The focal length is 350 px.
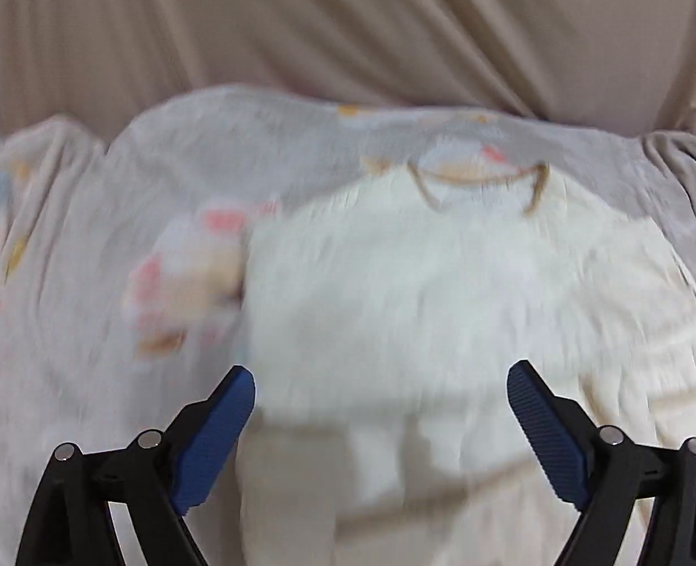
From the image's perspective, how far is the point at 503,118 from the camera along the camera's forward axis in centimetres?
48.0

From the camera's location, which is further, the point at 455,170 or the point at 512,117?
the point at 512,117

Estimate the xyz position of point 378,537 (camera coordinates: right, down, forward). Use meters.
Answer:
(0.015, 0.158, 0.175)

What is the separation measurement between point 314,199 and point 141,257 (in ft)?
0.656

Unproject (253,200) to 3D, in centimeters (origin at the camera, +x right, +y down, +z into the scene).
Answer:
(-10.6, -9.0, 36.9)

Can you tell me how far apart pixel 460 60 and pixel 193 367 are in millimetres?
518

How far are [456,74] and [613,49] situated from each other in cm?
31.7

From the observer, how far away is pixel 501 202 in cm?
37.8

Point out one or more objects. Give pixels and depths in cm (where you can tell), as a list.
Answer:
- pale grey printed sheet (99, 218): 34.7 cm
- cream garment (414, 285)

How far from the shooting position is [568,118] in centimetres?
50.7

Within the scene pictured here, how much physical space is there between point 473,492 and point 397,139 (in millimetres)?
421

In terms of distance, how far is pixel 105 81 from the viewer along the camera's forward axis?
370 millimetres

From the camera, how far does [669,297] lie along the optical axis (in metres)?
0.289

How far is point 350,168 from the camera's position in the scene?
408mm

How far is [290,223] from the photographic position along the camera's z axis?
342mm

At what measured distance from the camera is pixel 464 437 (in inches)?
8.60

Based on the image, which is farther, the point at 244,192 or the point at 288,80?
the point at 288,80

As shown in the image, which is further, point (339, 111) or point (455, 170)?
point (339, 111)
